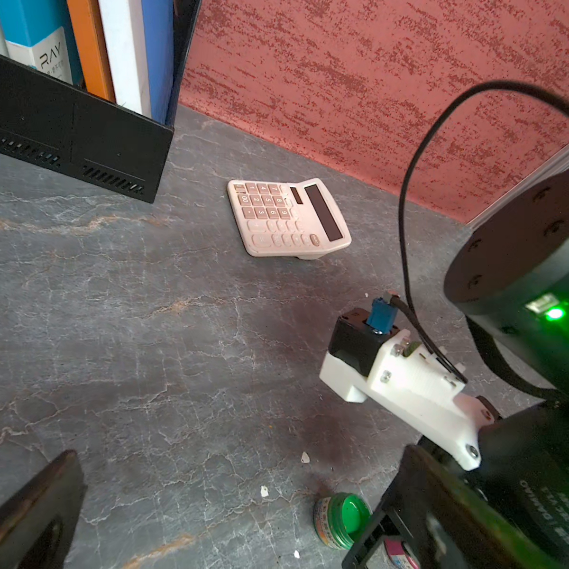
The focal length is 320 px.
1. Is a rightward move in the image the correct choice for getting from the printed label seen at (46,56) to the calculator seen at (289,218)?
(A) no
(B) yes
B
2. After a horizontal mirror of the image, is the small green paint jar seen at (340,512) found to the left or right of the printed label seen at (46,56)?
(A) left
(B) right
A
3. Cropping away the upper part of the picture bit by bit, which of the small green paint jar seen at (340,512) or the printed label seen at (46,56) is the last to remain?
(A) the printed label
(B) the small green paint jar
B
